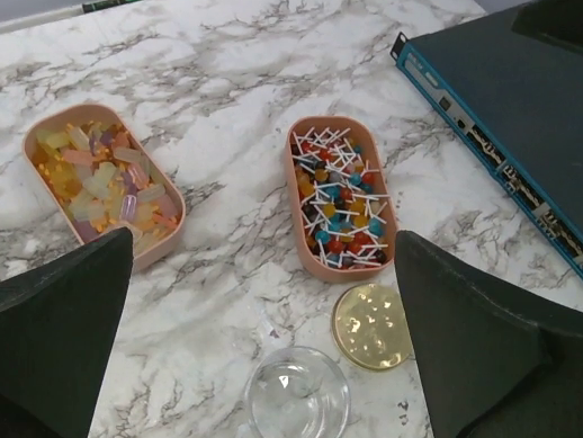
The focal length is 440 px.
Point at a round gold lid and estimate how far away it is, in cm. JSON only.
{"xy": [371, 325], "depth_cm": 43.0}
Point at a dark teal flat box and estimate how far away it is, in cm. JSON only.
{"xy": [527, 112], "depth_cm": 57.1}
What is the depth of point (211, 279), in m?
0.442
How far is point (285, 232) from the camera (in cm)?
48.0
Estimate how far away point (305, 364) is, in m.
0.414
